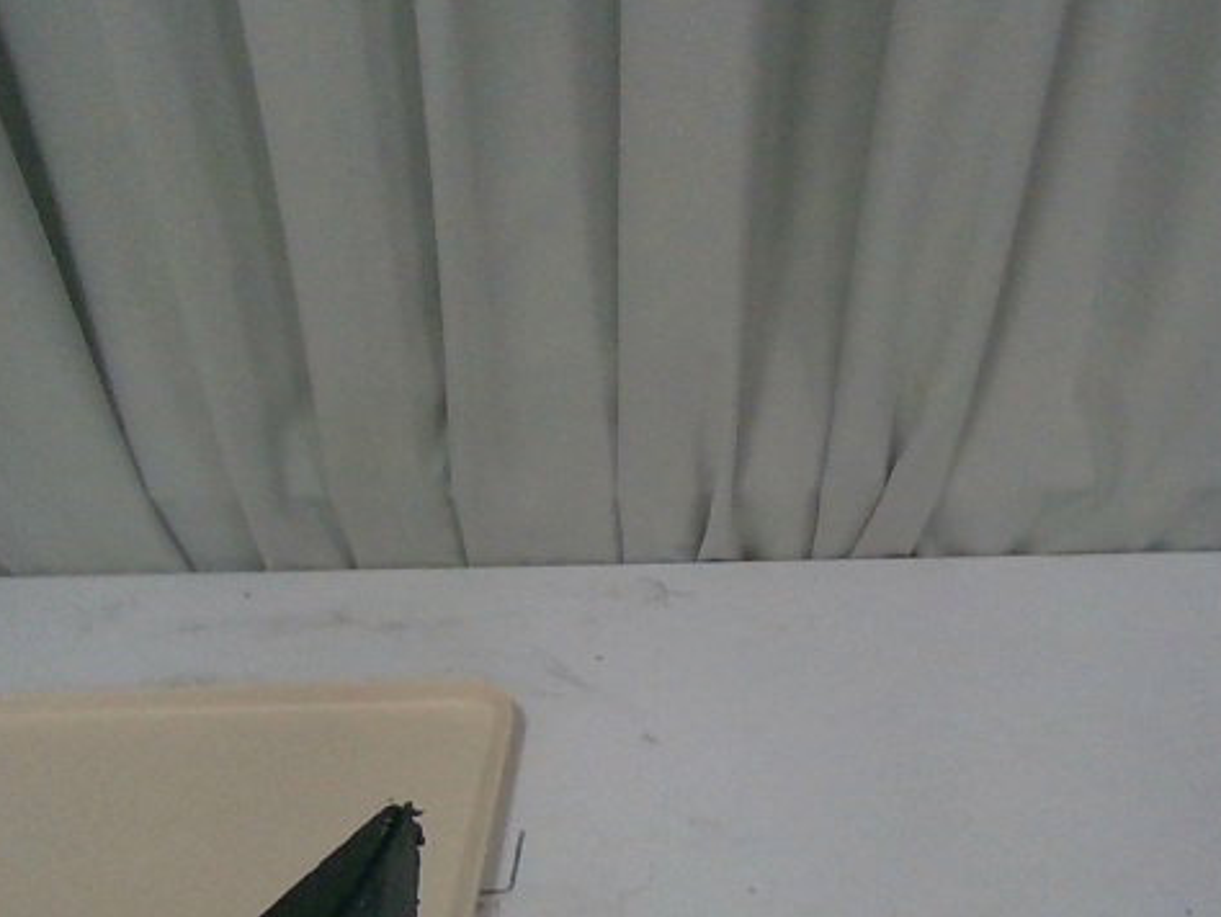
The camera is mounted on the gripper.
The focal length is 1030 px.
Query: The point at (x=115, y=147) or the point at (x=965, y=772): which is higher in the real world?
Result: point at (x=115, y=147)
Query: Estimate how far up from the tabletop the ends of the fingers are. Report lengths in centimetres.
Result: 26.8
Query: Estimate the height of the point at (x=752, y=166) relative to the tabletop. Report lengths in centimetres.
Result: 25.3
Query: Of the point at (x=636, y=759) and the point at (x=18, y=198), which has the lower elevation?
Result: point at (x=636, y=759)
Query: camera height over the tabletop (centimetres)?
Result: 33.9
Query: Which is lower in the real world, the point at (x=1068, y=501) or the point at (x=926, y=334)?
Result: point at (x=1068, y=501)
